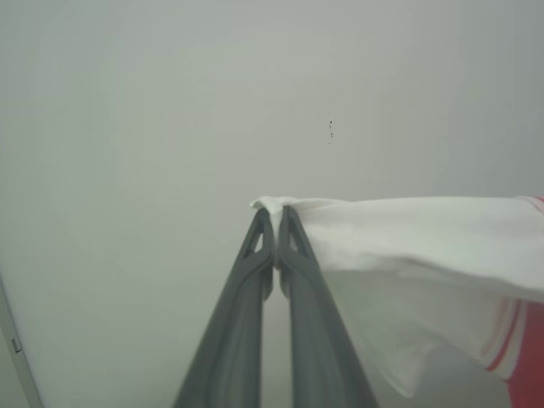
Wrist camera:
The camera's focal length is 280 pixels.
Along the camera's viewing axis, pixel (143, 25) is 22 in out.
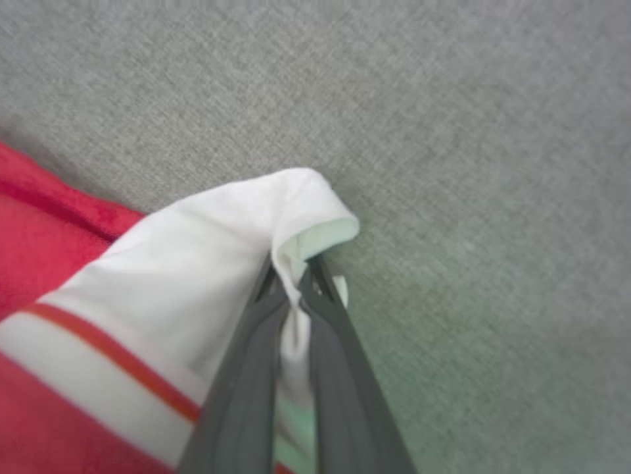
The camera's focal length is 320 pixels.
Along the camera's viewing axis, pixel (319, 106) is 4 in out.
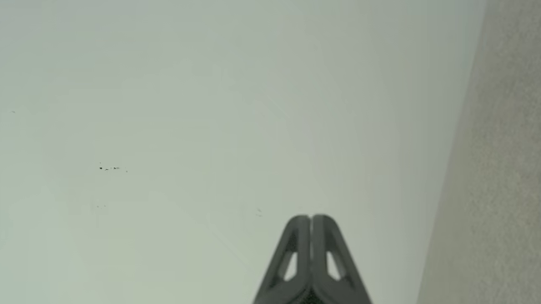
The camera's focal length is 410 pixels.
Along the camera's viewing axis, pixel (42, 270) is 27 in out.
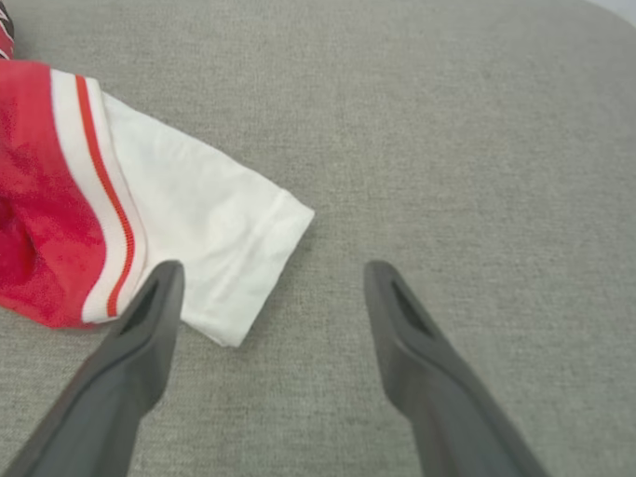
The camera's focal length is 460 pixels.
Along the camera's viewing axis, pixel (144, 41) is 11 in out.
